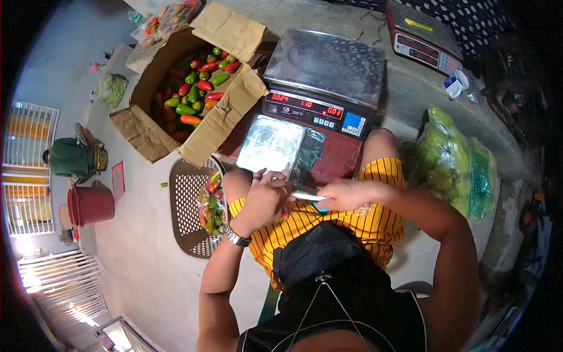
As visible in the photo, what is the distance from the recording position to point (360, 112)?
1.469 ft

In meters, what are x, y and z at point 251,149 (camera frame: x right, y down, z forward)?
(-0.094, -0.082, 0.587)

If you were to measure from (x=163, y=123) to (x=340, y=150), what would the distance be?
0.65 meters

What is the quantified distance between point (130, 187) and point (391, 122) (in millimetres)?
2050

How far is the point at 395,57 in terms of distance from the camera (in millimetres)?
481

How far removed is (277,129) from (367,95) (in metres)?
0.30

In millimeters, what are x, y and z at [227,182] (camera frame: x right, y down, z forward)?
(-172, 24, 572)

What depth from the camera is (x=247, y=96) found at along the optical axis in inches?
19.26

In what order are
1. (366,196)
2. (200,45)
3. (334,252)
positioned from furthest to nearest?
(200,45) → (334,252) → (366,196)

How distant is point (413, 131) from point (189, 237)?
1.35 meters

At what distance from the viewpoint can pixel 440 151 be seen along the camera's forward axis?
458 mm

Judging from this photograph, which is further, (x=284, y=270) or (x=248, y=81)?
(x=248, y=81)

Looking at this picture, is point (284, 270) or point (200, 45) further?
point (200, 45)

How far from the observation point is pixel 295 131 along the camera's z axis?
56.4cm

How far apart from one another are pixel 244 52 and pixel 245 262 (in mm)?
984

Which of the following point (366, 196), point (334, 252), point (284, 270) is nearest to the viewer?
point (366, 196)

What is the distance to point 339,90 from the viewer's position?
0.43 m

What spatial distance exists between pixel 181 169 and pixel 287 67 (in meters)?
0.64

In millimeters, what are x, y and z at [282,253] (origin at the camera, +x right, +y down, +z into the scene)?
(5, 210, 451)

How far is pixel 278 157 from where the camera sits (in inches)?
22.50

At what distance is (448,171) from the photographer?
0.43 m

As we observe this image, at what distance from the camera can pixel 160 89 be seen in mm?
540
